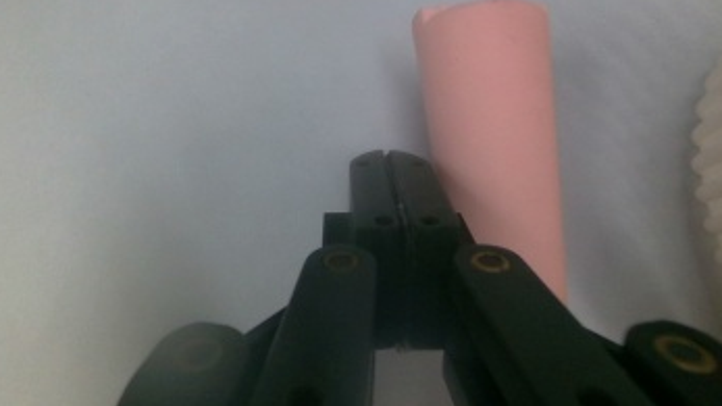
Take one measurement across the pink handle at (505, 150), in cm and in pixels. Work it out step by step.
Real span ≈ 2.2 cm
Edge pixels: (434, 156), (557, 147)
Span in the image = √((557 − 434)² + (156 − 147)²) = 123 px
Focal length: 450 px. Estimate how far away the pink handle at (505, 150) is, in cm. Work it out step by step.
Distance from the camera = focal length × real span / span in the image = 450 × 2.2 / 123 = 8.0 cm
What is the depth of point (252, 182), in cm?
12.7
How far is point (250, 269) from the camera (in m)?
0.121
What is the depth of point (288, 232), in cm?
12.2
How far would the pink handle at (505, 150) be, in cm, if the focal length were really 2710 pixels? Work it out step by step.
Distance from the camera = focal length × real span / span in the image = 2710 × 2.2 / 123 = 48.5 cm
